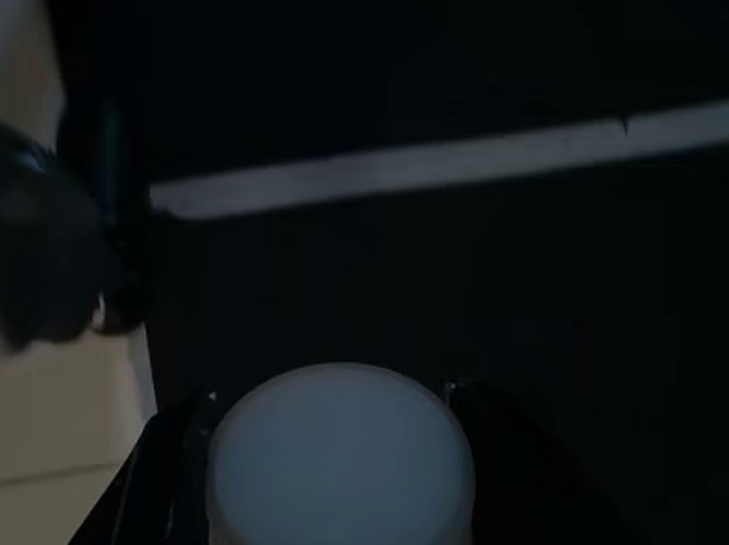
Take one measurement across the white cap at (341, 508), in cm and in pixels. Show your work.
Actual size ~ 3.0 cm
Endpoints: (210, 508), (470, 508)
Size in pixels = 470 - 210 = 260 px
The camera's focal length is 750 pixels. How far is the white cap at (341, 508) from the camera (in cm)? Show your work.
Depth = focal length * actual size / size in pixels = 750 * 3.0 / 260 = 8.7 cm
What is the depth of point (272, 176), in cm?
57.1
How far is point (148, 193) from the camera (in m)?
0.574
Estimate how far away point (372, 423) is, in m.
0.093
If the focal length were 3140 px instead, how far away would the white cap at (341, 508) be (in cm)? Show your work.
Depth = focal length * actual size / size in pixels = 3140 * 3.0 / 260 = 36.2 cm
